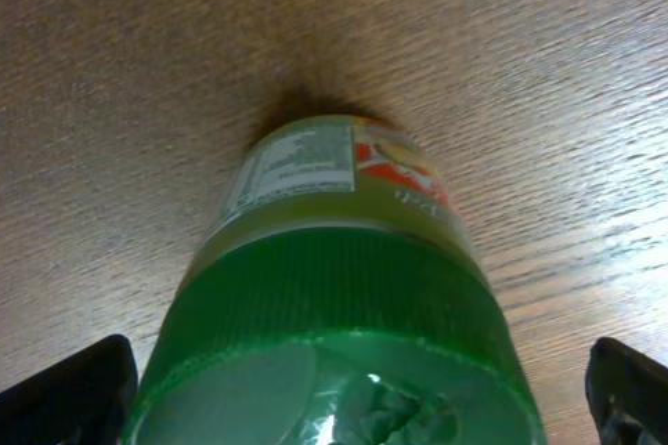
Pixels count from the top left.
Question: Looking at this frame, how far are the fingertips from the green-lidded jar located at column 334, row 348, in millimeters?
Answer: 42

